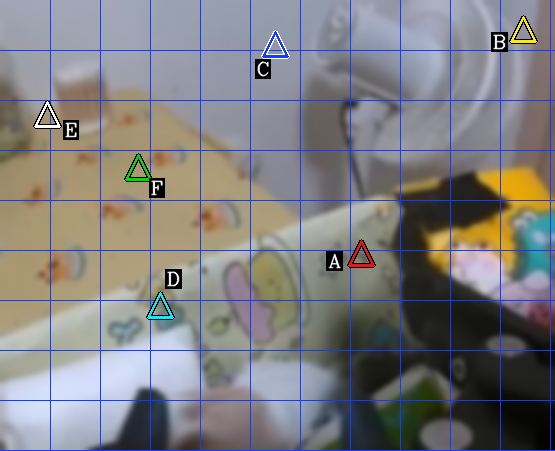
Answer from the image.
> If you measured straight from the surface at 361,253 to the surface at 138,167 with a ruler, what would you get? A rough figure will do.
About 0.29m.
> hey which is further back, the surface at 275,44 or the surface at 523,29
The surface at 523,29.
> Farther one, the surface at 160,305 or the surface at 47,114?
The surface at 47,114.
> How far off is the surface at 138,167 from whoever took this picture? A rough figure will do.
About 0.45m.
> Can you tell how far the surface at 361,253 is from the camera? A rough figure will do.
About 0.22m.
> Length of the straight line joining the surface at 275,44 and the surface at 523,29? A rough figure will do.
About 0.61m.
